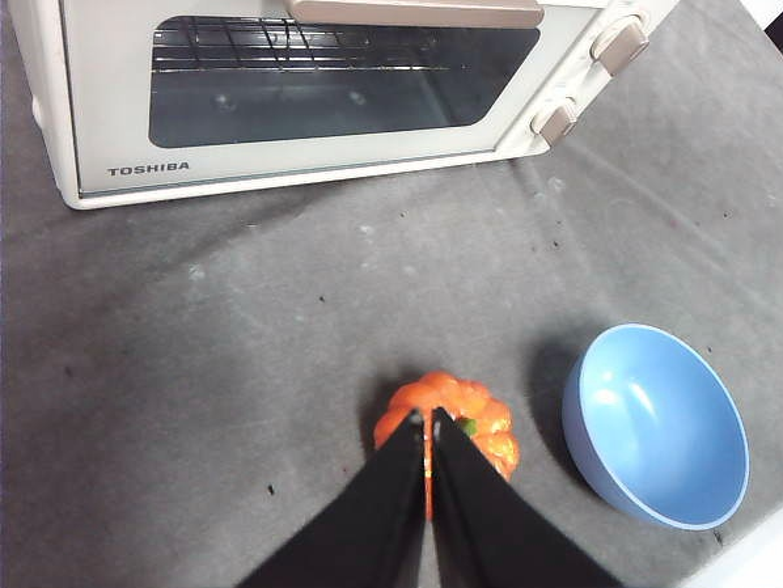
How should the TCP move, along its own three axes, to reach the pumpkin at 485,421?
It's 0.032 m to the right, 0.128 m down and 0.195 m forward.

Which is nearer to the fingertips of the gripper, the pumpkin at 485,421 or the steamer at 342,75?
The pumpkin is nearer.

